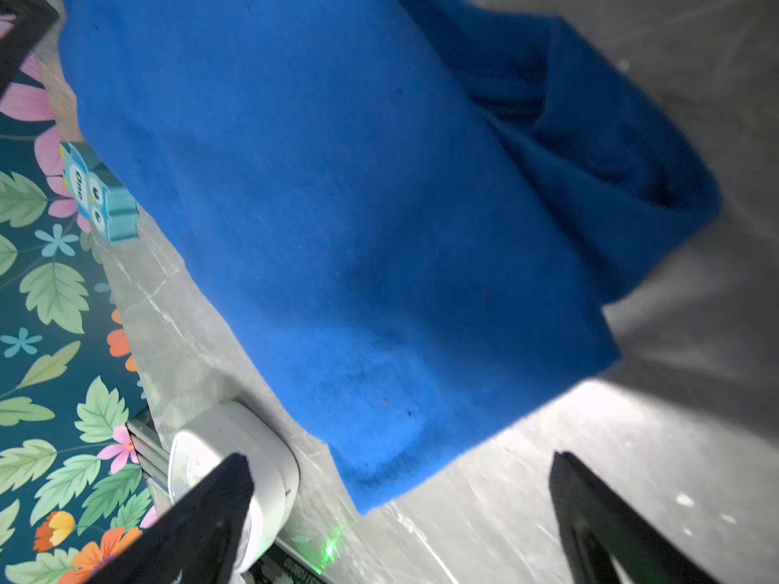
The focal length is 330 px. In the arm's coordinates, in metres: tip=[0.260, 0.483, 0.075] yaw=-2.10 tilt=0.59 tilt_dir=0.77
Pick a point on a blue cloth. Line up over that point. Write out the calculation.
Blue cloth: pixel (407, 179)
Where the gripper would land: (425, 423)
Gap right in the picture ≈ -0.012 m
Gap up in the picture ≈ 0.074 m
Picture right, in the arm's axes = (cos(yaw), sin(yaw)) = (cos(-2.10), sin(-2.10)) = (-0.505, -0.863)
Picture up, in the arm's axes = (-sin(yaw), cos(yaw)) = (0.863, -0.505)
Move = gap right × picture right + gap up × picture up = -0.012 × (-0.505, -0.863) + 0.074 × (0.863, -0.505) = (0.070, -0.027) m
Goal = tip + move = (0.260, 0.483) + (0.070, -0.027) = (0.330, 0.456) m
Length of the move = √(0.070² + (-0.027)²) = 0.075 m
Lined up before moving (within 0.02 m)? 0.075 ≥ 0.02, so no
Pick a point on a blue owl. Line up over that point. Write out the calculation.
Blue owl: pixel (105, 201)
Where the gripper would land: (425, 423)
Gap right in the picture ≈ -0.256 m
Gap up in the picture ≈ 0.057 m
Picture right, in the arm's axes = (cos(yaw), sin(yaw)) = (cos(-2.10), sin(-2.10)) = (-0.505, -0.863)
Picture up, in the arm's axes = (-sin(yaw), cos(yaw)) = (0.863, -0.505)
Move = gap right × picture right + gap up × picture up = -0.256 × (-0.505, -0.863) + 0.057 × (0.863, -0.505) = (0.178, 0.192) m
Goal = tip + move = (0.260, 0.483) + (0.178, 0.192) = (0.438, 0.675) m
Length of the move = √(0.178² + 0.192²) = 0.262 m
Lined up before moving (within 0.02 m)? 0.262 ≥ 0.02, so no
